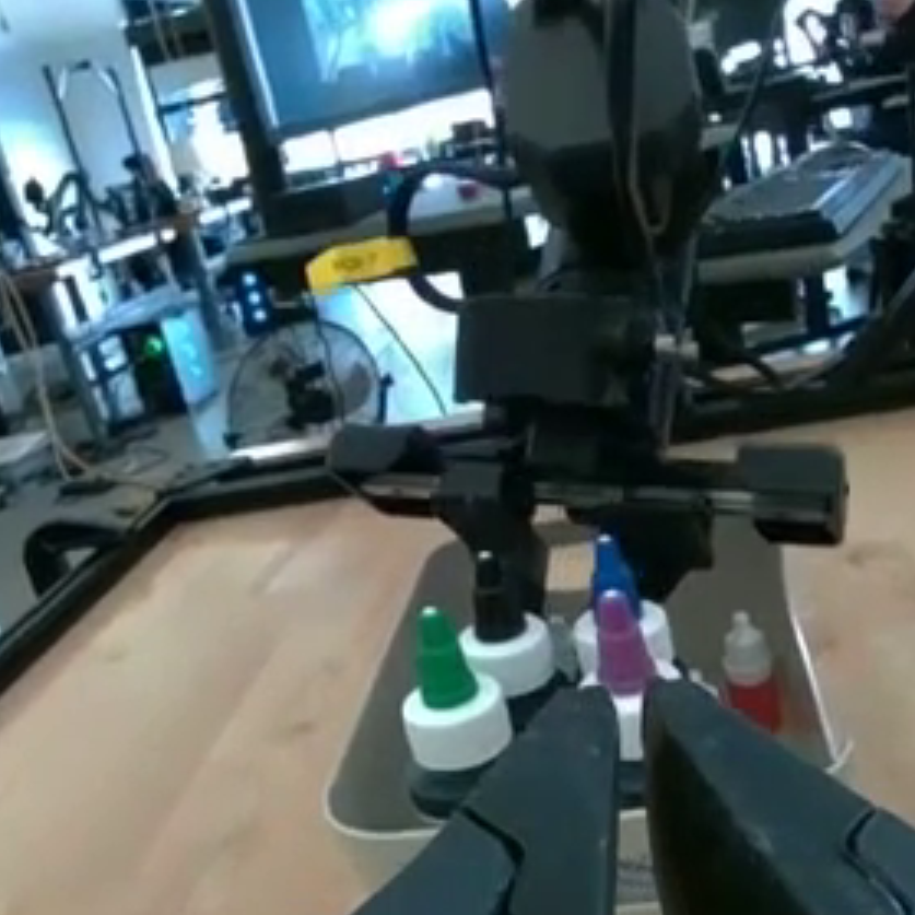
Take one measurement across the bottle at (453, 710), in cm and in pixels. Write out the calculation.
Real size ≈ 2.6 cm
Edges: (405, 716), (503, 705)
Size in the image = √((503 − 405)² + (716 − 705)²) = 99 px
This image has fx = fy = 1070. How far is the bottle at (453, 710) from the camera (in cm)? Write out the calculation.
Depth = focal length × real size / size in the image = 1070 × 2.6 / 99 = 28.1 cm
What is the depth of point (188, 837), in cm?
42.8
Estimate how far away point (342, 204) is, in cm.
129.0
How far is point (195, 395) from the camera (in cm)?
466.6
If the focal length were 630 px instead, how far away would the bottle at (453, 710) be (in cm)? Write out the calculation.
Depth = focal length × real size / size in the image = 630 × 2.6 / 99 = 16.5 cm
